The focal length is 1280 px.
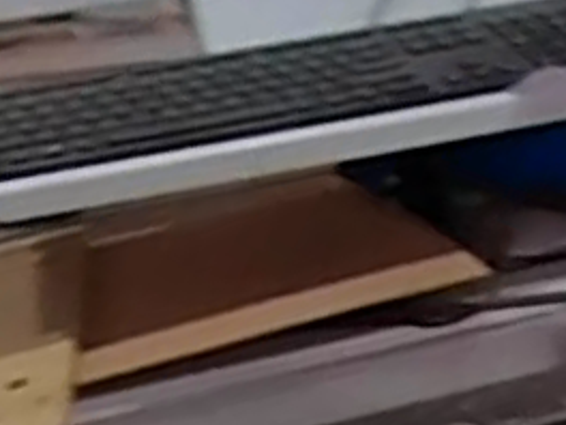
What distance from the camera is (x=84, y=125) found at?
0.750 metres

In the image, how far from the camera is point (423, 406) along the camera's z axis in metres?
0.815

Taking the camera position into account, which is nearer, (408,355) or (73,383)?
(73,383)

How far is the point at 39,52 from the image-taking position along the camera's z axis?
244.6 centimetres

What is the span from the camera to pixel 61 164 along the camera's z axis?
720 millimetres

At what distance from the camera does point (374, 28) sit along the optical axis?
826 millimetres

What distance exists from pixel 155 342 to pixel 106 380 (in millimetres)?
36

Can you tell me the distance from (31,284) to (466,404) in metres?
0.302

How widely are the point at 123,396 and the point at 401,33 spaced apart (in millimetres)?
293

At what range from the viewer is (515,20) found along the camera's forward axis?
846 millimetres

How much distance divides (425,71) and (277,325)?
6.97 inches

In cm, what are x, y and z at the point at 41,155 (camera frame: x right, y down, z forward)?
(-13.7, -3.2, 72.4)

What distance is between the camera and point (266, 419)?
0.788m

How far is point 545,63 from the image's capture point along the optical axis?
0.764 m

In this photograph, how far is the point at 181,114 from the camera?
756mm

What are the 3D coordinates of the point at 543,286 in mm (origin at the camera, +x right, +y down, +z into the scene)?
(164, 47, 814)

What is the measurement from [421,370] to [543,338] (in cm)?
8.2

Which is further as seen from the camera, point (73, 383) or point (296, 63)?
point (296, 63)

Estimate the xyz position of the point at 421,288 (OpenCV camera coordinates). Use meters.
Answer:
(0.083, 0.046, 0.778)

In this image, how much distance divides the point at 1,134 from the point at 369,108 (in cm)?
21.8
